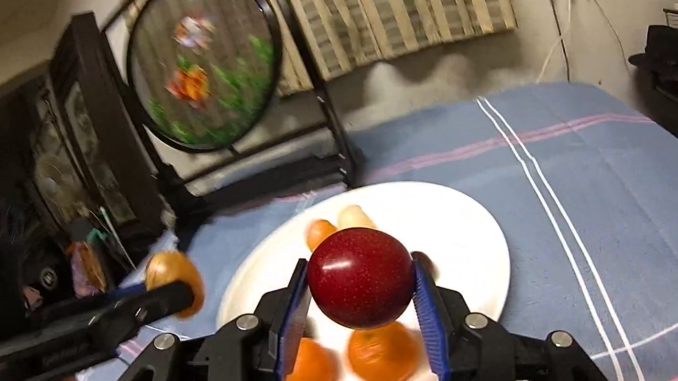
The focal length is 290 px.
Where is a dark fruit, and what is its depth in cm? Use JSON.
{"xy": [360, 270], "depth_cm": 10.2}
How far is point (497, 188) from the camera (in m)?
0.281
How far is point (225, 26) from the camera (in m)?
0.329
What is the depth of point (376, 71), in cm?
95.9
